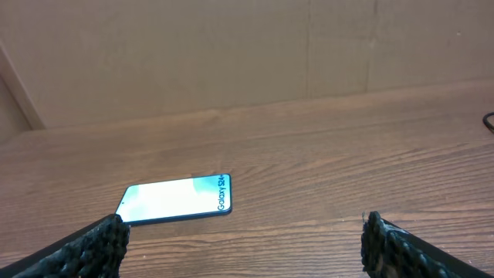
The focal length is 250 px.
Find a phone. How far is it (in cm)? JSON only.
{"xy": [194, 197], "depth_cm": 34.5}
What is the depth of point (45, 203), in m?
0.381
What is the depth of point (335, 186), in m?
0.345
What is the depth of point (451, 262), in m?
0.061
